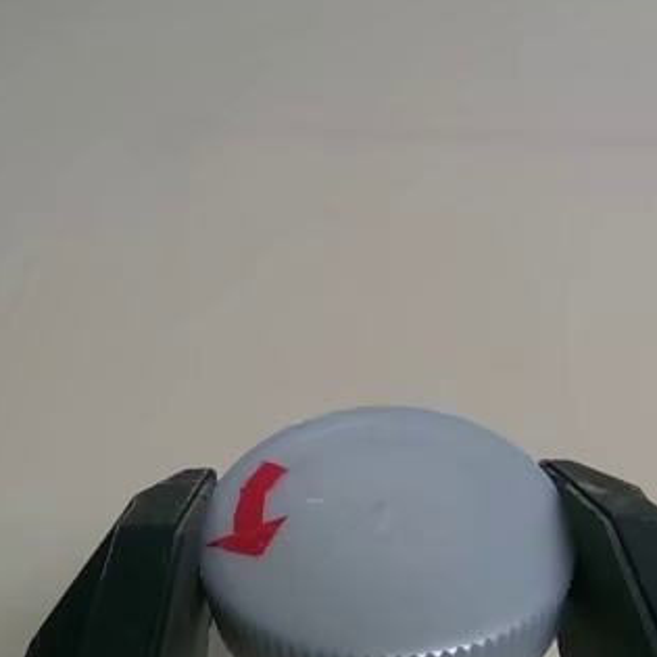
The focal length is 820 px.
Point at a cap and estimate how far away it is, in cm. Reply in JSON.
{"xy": [391, 555], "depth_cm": 10.4}
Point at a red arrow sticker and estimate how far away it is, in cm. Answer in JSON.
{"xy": [251, 528], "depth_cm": 10.9}
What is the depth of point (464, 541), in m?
0.105
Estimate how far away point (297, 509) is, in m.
0.110
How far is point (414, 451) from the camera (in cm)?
11.8
